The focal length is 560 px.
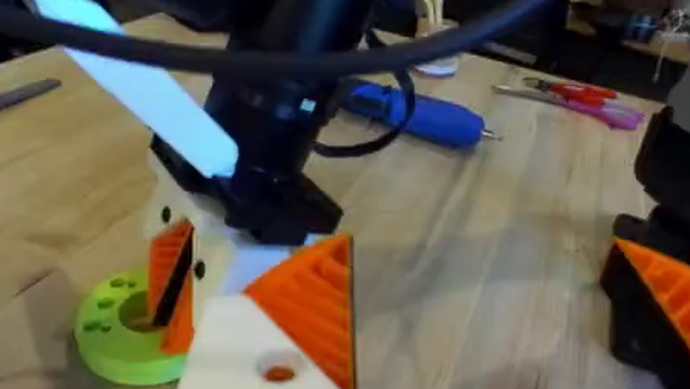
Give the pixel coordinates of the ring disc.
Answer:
(125, 328)

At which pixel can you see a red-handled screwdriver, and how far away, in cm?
(577, 94), 80.3 cm

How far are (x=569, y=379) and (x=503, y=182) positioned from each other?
0.839 feet

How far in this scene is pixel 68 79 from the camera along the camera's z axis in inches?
25.80

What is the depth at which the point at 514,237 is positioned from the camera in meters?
0.502

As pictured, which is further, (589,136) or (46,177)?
(589,136)

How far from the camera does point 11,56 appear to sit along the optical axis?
255.7 centimetres

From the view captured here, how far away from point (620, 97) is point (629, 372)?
1.892 feet

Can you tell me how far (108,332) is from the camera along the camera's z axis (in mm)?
330

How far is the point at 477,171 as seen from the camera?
59.6 centimetres

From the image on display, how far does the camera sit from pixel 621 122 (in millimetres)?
747

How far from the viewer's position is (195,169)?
10.44 inches

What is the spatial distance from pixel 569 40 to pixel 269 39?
185.9cm

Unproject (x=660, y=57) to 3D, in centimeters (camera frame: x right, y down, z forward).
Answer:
(99.1, -42.8, 178.0)

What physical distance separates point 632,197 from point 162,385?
502mm

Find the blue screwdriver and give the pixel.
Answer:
(423,114)

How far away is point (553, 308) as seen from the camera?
427 millimetres

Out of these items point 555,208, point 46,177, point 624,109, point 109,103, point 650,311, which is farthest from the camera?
point 624,109

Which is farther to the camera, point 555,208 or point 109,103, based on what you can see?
point 109,103

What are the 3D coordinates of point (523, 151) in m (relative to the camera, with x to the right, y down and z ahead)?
(0.206, -0.049, 0.650)
